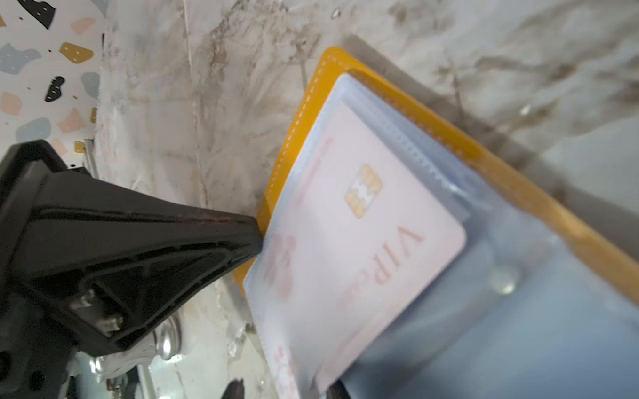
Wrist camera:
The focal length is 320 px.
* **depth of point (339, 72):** 4.2 inches
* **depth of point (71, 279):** 3.8 inches
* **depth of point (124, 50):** 12.4 inches
